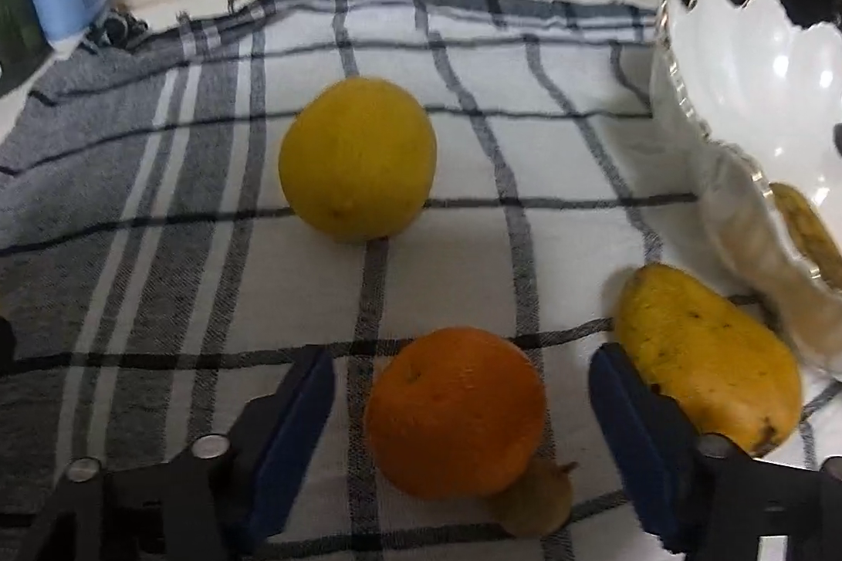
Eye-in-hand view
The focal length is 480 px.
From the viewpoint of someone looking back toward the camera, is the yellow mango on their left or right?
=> left
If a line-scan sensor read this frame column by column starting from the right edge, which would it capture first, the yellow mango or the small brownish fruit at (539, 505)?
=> the yellow mango
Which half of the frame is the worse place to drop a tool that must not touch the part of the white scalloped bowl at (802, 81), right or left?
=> right
